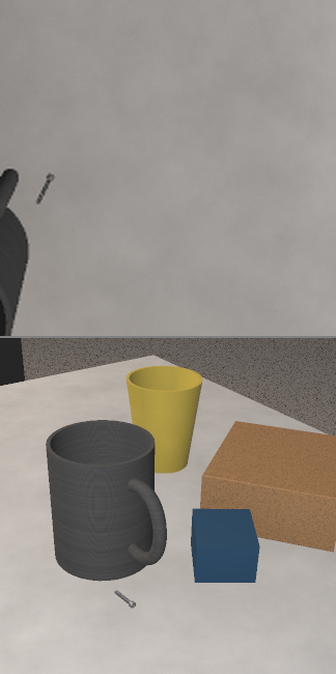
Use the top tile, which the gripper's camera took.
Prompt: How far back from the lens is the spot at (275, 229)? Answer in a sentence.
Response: From where the picture was taken, the spot at (275, 229) is about 42.5 cm away.

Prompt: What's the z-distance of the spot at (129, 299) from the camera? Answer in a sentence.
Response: The spot at (129, 299) has a depth from the camera of 42.4 cm.

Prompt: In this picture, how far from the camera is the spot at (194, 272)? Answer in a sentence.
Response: The z-distance from the camera to the spot at (194, 272) is 42.5 cm.

